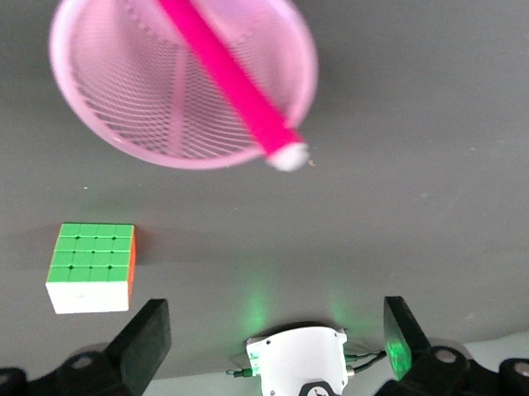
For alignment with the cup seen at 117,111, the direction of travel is left.
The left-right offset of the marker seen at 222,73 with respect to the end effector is 1.9 cm left.
